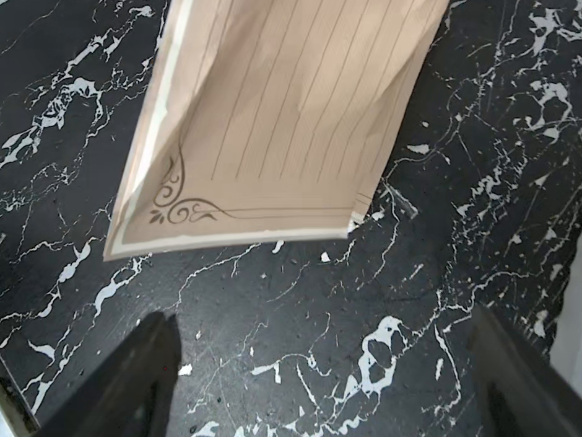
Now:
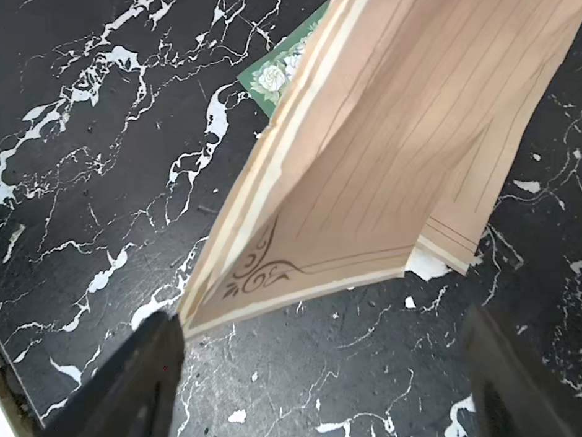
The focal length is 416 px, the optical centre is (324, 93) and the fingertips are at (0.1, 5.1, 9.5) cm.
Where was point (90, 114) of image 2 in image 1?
[57, 136]
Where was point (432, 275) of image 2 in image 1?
[343, 232]
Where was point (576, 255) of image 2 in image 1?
[462, 200]
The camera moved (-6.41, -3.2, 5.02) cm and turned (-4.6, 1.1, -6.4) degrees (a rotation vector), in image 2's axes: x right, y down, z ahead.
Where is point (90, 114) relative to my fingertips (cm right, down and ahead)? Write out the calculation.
Same point in image 1: (57, 136)
Lens distortion: small
With the camera's turn undone = (57, 136) rotated by (4.6, -1.1, 6.4) degrees = (45, 72)
Disparity in x = 45 − 90 = -45 px
Pixels from centre = 45 − 324 = -279 px
Depth = (focal length × move right − pixels from centre × move ahead) / disparity = (416 × (-6.41) − (-279) × 5.02) / (-45) = (-2666.56 − (-1400.58)) / (-45) = -1265.98 / (-45) = 28.1 cm
Right of the camera = (x − centre x) × depth / focal length = (90 − 324) × 28.1 / 416 = -15.8 cm
Down from the camera = (y − centre y) × depth / focal length = (114 − 93) × 28.1 / 416 = 1.4 cm
From the fingertips = (right, down, depth) − fingertips = (-15.8, 1.4, 28.1) − (0.1, 5.1, 9.5) = (-15.9, -3.7, 18.6) cm
Between the fingers? no
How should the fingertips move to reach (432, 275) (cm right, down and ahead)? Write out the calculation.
Same point in image 1: (343, 232)
Lens distortion: small
With the camera's turn undone = (343, 232) rotated by (4.6, -1.1, 6.4) degrees = (321, 197)
Disparity in x = 321 − 432 = -111 px
Pixels from centre = 321 − 324 = -3 px
Depth = (focal length × move right − pixels from centre × move ahead) / disparity = (416 × (-6.41) − (-3) × 5.02) / (-111) = (-2666.56 − (-15.06)) / (-111) = -2651.5 / (-111) = 23.9 cm
Right of the camera ≈ 6.2 cm
Down from the camera ≈ 9.7 cm
From the fingertips = (right, down, depth) − fingertips = (6.2, 9.7, 23.9) − (0.1, 5.1, 9.5) = (6.1, 4.6, 14.4) cm
Between the fingers? no
